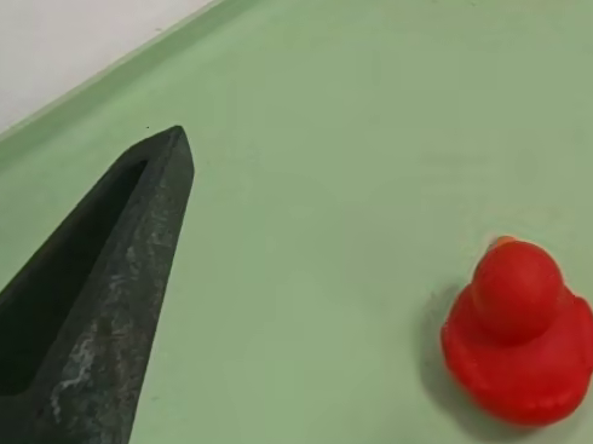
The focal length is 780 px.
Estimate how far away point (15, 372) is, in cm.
7.7
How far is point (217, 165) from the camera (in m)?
0.288
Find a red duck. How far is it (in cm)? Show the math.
Location: (520, 334)
Opposite edges: (488, 412), (558, 270)
Size in the image = √((558 − 488)² + (412 − 270)²) = 158 px
Actual size ≈ 4.5 cm
Distance from the camera = focal length × actual size ÷ size in the image = 780 × 4.5 ÷ 158 = 22.2 cm
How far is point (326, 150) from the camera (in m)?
0.291
